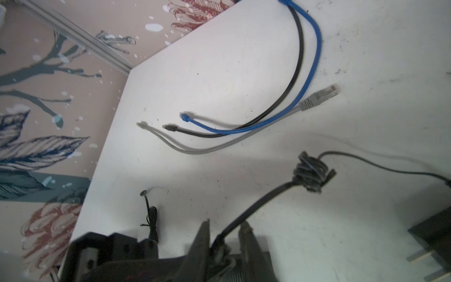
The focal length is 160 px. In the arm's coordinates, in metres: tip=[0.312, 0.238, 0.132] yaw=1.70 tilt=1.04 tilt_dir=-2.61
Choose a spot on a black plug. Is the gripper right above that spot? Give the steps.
Black plug: at (219, 244)
Where the gripper would land: (280, 223)
Error right in the image ≈ -0.004 m
Error up in the image ≈ -0.008 m
Image right, in the arm's axes = (cos(yaw), sin(yaw)) = (cos(1.70), sin(1.70)) = (-0.129, 0.992)
Image up, in the arm's axes = (-sin(yaw), cos(yaw)) = (-0.992, -0.129)
Move = error right × image right + error up × image up = -0.004 × (-0.129, 0.992) + (-0.008) × (-0.992, -0.129) = (0.008, -0.003) m
Target = tip + move = (0.312, 0.238) + (0.008, -0.003) = (0.320, 0.235) m
Length of the move = √(0.008² + (-0.003)²) = 0.009 m
Lined up (within 0.02 m)? 0.009 < 0.02, so yes
